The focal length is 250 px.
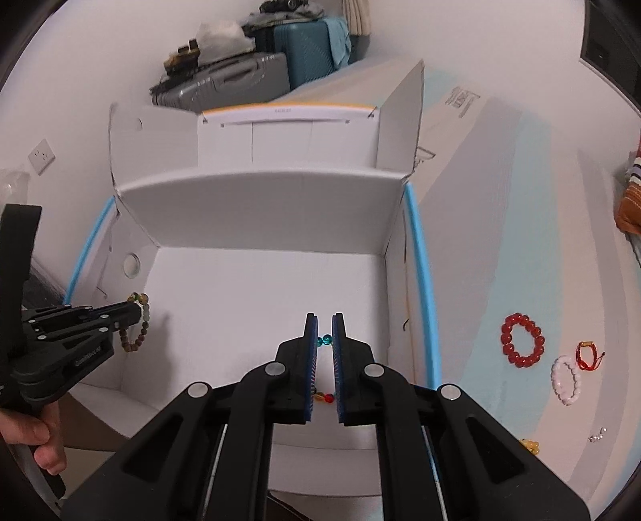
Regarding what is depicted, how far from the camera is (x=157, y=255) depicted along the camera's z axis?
0.998 feet

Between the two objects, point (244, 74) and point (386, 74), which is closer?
point (244, 74)

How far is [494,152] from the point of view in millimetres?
481

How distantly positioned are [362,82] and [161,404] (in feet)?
3.156

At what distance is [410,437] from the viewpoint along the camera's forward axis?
1.79 inches

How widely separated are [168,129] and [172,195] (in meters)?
0.183

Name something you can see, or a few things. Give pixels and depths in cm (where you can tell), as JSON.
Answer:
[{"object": "white box", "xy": [256, 209], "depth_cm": 24.2}, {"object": "table", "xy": [500, 249], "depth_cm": 30.8}, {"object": "white bracelet", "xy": [566, 379]}, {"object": "red string bracelet", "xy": [587, 355]}]

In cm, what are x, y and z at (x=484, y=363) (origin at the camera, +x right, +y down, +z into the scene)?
(17.7, 11.5, 21.9)

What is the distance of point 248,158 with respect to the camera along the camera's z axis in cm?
40.8

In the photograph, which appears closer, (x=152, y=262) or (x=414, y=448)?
(x=414, y=448)

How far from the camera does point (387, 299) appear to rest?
0.875 feet

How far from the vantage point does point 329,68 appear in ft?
2.653

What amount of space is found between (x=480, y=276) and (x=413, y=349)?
195 mm

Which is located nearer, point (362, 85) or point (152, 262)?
point (152, 262)

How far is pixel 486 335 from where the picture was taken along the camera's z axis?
237mm

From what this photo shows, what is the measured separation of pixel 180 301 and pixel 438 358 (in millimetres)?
286

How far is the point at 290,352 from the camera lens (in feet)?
0.297

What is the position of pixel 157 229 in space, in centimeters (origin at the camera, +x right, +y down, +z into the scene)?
(-22.9, -4.2, 27.4)
